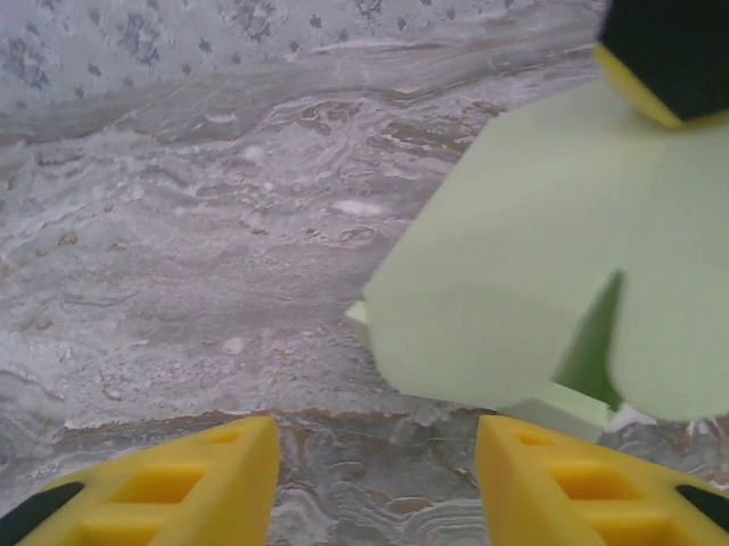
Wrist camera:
> Say the depth of the spot at pixel (589, 271). Give it in mm. Roughly is fine.
117
> Say the depth of the paper box @ (524, 262). Give it in mm. Roughly is fine.
134
> Say the depth of the spot at pixel (29, 33). Give it in mm. Roughly is fine.
420
